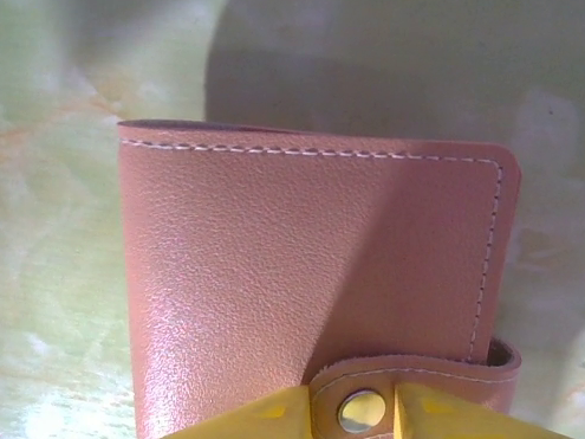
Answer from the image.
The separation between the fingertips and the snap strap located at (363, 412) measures 0.007 metres.
